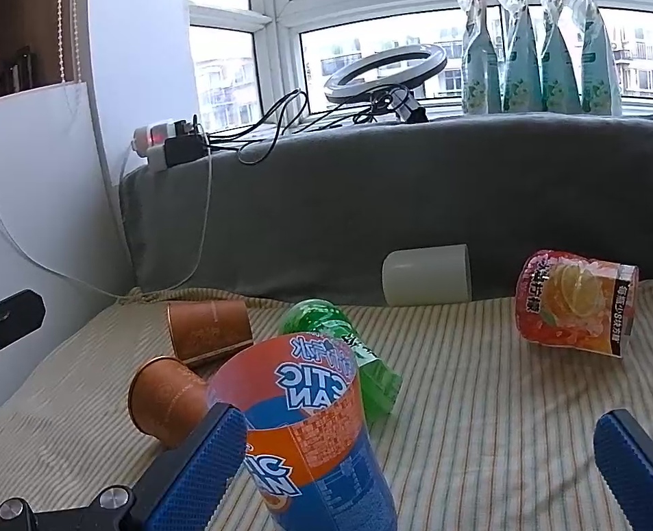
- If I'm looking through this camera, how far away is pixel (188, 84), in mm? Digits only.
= 857
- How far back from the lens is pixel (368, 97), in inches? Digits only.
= 27
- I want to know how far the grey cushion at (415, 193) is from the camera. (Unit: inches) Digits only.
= 19
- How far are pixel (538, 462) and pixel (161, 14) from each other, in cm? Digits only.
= 98
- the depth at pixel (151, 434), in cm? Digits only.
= 30
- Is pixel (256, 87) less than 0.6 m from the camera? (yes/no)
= No
